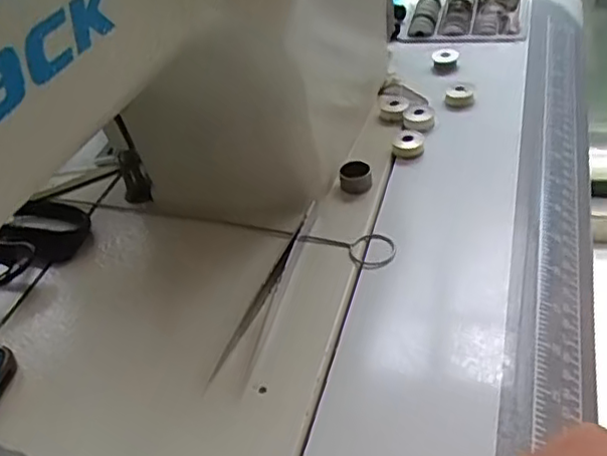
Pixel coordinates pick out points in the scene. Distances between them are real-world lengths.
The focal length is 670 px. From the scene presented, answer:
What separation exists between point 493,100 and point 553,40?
0.345ft

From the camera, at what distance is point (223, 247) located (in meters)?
0.382

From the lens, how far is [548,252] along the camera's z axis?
34.5cm

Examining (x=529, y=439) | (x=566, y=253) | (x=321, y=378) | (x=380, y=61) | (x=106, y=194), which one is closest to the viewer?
(x=529, y=439)

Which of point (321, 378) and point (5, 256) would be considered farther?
point (5, 256)

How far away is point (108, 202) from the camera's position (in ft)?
1.390

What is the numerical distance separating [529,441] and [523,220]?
0.136m

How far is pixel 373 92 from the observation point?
47.5 centimetres

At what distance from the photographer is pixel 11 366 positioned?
32.1 centimetres

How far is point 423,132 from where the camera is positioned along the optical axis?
0.433m

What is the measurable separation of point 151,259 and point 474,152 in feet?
0.739

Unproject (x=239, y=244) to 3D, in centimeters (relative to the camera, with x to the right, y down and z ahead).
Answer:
(-3.6, 0.9, 38.0)

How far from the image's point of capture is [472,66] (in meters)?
0.488

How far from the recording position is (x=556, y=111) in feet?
1.452

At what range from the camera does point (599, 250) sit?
4.571ft

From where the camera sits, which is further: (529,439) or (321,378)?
(321,378)

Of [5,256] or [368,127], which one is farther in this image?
[368,127]

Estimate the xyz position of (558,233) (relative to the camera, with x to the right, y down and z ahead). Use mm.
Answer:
(138, 3, 359)

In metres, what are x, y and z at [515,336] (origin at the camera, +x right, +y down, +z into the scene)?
(0.095, 0.049, 0.299)

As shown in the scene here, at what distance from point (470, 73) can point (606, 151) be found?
113.4 cm

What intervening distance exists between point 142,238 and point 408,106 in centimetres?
19.6

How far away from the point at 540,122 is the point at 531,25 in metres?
0.122

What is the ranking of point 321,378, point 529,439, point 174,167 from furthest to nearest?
point 174,167 → point 321,378 → point 529,439
